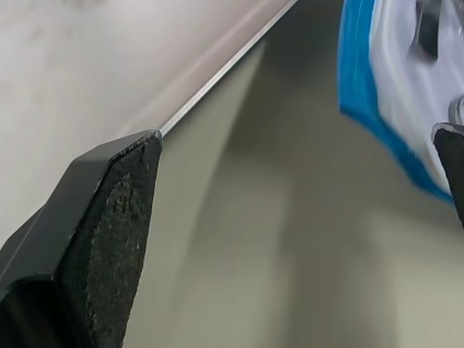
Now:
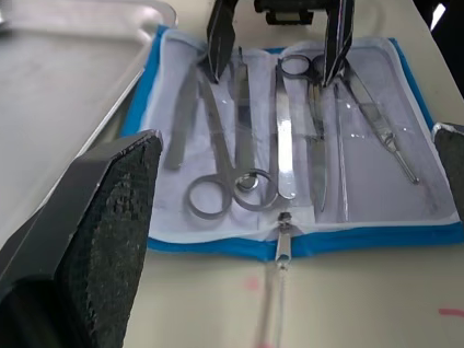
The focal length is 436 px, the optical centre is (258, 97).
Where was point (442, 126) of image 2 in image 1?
on the gripper
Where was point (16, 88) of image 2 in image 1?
out of view
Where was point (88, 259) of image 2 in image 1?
on the gripper
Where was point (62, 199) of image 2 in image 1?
on the gripper
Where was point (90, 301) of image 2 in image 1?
on the gripper
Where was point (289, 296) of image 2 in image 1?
out of view
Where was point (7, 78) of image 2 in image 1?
out of view
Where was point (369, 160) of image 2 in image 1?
out of view
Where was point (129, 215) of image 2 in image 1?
on the gripper
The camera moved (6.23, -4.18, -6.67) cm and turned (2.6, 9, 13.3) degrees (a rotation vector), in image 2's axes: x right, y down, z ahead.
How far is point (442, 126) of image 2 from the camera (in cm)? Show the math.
Same point in image 1: it moves with the camera, so can't triangulate
Depth ≈ 10.2 cm
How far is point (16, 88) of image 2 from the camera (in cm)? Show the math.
Same point in image 1: out of view, so can't triangulate
Depth ≈ 31.8 cm
